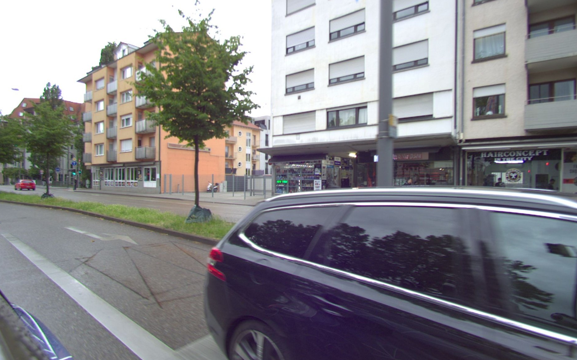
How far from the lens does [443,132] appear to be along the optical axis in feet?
54.5

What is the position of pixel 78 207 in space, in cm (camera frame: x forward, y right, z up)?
(1526, -1043, -133)

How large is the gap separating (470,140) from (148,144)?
32.3 m

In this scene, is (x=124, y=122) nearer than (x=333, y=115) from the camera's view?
No

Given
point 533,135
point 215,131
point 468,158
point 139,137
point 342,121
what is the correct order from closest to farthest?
1. point 215,131
2. point 533,135
3. point 468,158
4. point 342,121
5. point 139,137

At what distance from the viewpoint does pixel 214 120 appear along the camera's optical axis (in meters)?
9.42

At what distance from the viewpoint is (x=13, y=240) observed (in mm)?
7867

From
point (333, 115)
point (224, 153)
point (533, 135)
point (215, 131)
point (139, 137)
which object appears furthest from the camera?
point (224, 153)

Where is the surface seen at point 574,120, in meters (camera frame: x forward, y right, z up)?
(12.67, 11.64, 2.38)

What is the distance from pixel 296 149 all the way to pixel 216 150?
21.8 m

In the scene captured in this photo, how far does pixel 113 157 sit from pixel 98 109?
8.25m

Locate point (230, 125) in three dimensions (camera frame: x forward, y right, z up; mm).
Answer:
(10040, -1885, 1740)

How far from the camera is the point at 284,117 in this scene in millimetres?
23293

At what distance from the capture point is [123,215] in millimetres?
11654

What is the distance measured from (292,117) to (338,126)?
4.02 meters

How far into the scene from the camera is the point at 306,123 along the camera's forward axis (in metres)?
22.1

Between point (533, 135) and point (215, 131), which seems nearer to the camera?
point (215, 131)

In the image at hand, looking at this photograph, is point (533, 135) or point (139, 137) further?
point (139, 137)

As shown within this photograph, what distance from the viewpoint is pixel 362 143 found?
706 inches

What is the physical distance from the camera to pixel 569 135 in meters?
13.2

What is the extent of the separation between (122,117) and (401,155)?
34076 millimetres

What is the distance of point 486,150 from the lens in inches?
616

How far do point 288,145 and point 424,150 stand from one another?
960 centimetres
